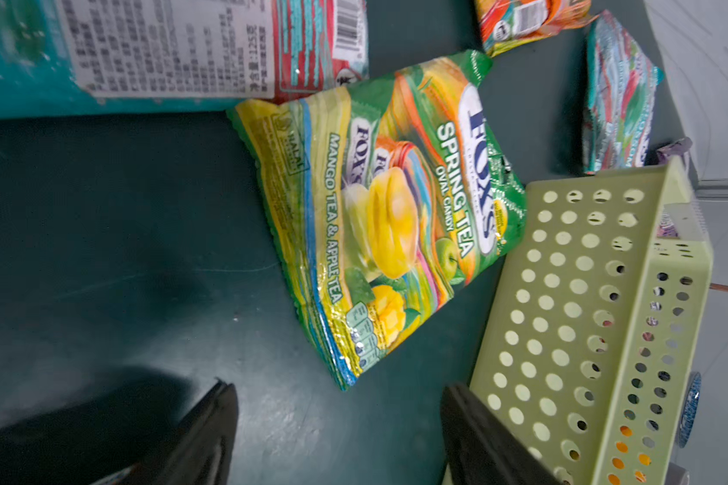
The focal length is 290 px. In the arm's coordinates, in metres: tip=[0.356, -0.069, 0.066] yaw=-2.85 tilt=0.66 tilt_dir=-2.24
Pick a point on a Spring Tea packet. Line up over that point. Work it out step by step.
Spring Tea packet: pixel (395, 201)
Spot straight below the gripper: (282, 339)
Gap right in the image ≈ 0.050 m
Gap up in the image ≈ 0.060 m
Image right, in the arm's axes = (cos(yaw), sin(yaw)) = (cos(-2.85), sin(-2.85)) = (-0.958, -0.287)
Image up, in the arm's axes = (-sin(yaw), cos(yaw)) = (0.287, -0.958)
Move = gap right * image right + gap up * image up = 0.050 * (-0.958, -0.287) + 0.060 * (0.287, -0.958) = (-0.031, -0.072) m
Goal = tip + move = (0.356, -0.069) + (-0.031, -0.072) = (0.325, -0.141) m
Distance to move = sqrt((-0.031)^2 + (-0.072)^2) = 0.078 m
Lined up to begin with (within 0.02 m)? 0.078 >= 0.02, so no
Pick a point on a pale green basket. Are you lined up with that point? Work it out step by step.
Pale green basket: pixel (583, 367)
Spot straight below the gripper: (282, 339)
Gap right in the image ≈ 0.159 m
Gap up in the image ≈ -0.031 m
Image right, in the arm's axes = (cos(yaw), sin(yaw)) = (cos(-2.85), sin(-2.85)) = (-0.958, -0.287)
Image up, in the arm's axes = (-sin(yaw), cos(yaw)) = (0.287, -0.958)
Move = gap right * image right + gap up * image up = 0.159 * (-0.958, -0.287) + (-0.031) * (0.287, -0.958) = (-0.161, -0.016) m
Goal = tip + move = (0.356, -0.069) + (-0.161, -0.016) = (0.195, -0.085) m
Distance to move = sqrt((-0.161)^2 + (-0.016)^2) = 0.162 m
Lined up (within 0.02 m)? 0.162 >= 0.02, so no
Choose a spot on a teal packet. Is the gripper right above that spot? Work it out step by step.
Teal packet: pixel (37, 50)
Spot straight below the gripper: (282, 339)
Gap right in the image ≈ -0.071 m
Gap up in the image ≈ 0.097 m
Image right, in the arm's axes = (cos(yaw), sin(yaw)) = (cos(-2.85), sin(-2.85)) = (-0.958, -0.287)
Image up, in the arm's axes = (-sin(yaw), cos(yaw)) = (0.287, -0.958)
Move = gap right * image right + gap up * image up = -0.071 * (-0.958, -0.287) + 0.097 * (0.287, -0.958) = (0.096, -0.073) m
Goal = tip + move = (0.356, -0.069) + (0.096, -0.073) = (0.452, -0.142) m
Distance to move = sqrt(0.096^2 + (-0.073)^2) = 0.121 m
Lined up (within 0.02 m)? 0.121 >= 0.02, so no
